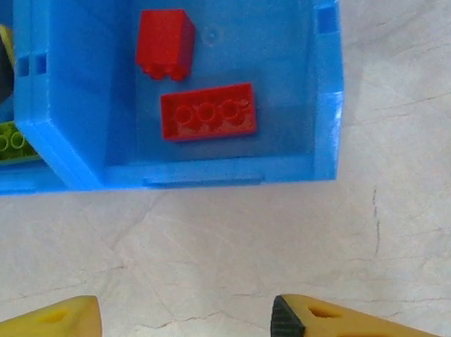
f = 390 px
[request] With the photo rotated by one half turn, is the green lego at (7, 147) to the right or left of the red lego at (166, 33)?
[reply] Right
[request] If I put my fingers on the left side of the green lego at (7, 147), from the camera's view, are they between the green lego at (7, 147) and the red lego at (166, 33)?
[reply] No
